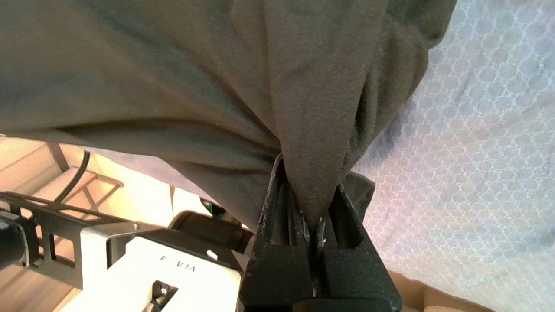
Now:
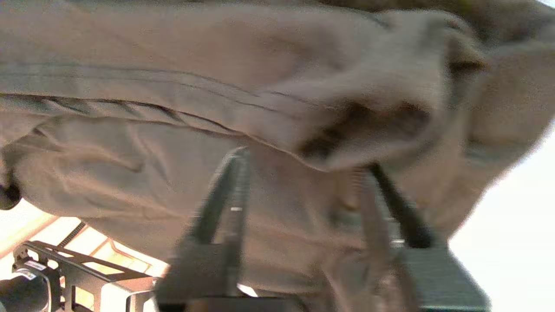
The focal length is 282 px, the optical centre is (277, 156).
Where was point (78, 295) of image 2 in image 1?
[57, 244]
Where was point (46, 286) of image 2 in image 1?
[21, 235]
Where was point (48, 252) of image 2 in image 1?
[21, 202]
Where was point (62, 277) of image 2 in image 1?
[38, 226]
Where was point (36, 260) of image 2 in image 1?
[8, 210]
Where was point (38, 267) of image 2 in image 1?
[10, 216]
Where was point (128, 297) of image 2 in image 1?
[108, 240]
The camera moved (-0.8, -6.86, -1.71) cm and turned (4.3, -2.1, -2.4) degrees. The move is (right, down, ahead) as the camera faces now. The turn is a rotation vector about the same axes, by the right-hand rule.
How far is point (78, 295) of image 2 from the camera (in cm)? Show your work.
Match in image 1: (57, 244)
Lens distortion: small
Without the rotation = (57, 244) rotated by (-4.3, 2.1, 2.4) degrees = (64, 256)
Disparity in y = 256 - 295 = -39 px
Pixels from centre = 256 - 156 = 100 px
Depth = (focal length · move down - pixels from centre · move ahead) / disparity = (282 · (-6.86) - 100 · (-1.71)) / (-39) = (-1934.52 - (-171)) / (-39) = -1763.52 / (-39) = 45.2 cm
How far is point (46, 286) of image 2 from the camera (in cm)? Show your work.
Match in image 1: (21, 235)
Lens distortion: small
Without the rotation = (21, 235) rotated by (-4.3, 2.1, 2.4) degrees = (30, 245)
Disparity in y = 245 - 286 = -41 px
Pixels from centre = 245 - 156 = 89 px
Depth = (focal length · move down - pixels from centre · move ahead) / disparity = (282 · (-6.86) - 89 · (-1.71)) / (-41) = (-1934.52 - (-152.19)) / (-41) = -1782.33 / (-41) = 43.5 cm
